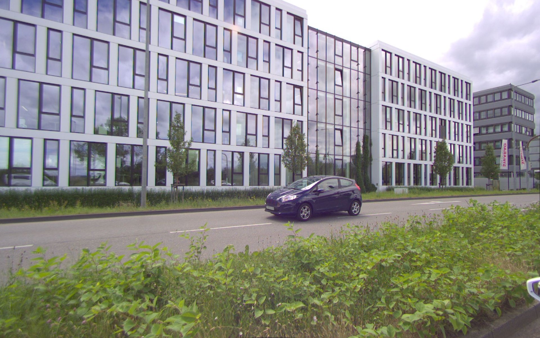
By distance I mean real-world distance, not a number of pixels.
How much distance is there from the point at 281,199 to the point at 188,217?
3.21 metres

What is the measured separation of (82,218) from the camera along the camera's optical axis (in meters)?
8.52

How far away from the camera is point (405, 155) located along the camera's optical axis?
3833cm

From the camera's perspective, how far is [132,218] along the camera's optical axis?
8.74m

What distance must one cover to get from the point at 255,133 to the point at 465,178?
4123cm

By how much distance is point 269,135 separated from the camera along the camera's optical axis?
26813mm

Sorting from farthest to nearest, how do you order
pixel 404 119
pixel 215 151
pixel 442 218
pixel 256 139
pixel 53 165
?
1. pixel 404 119
2. pixel 256 139
3. pixel 215 151
4. pixel 53 165
5. pixel 442 218

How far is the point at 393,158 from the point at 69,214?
36.1m

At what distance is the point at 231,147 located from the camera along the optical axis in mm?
24677

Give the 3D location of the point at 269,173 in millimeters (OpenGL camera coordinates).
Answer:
(-250, -264, -26770)

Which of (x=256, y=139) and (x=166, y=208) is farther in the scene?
(x=256, y=139)

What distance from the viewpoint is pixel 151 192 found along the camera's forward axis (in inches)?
801

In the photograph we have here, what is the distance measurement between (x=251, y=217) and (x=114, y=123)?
52.7 ft

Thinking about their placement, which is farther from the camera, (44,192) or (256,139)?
(256,139)

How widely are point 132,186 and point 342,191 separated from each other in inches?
653

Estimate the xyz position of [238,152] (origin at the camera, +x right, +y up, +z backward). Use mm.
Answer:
(-3686, 1955, -30879)

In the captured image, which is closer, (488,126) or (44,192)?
(44,192)

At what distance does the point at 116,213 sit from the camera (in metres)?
9.53

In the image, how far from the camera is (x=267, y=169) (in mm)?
26828

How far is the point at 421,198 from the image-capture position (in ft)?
55.9

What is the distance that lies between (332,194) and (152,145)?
16401 mm

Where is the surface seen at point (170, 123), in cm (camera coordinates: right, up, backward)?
(-654, 295, -1778)

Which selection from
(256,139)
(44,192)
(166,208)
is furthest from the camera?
(256,139)
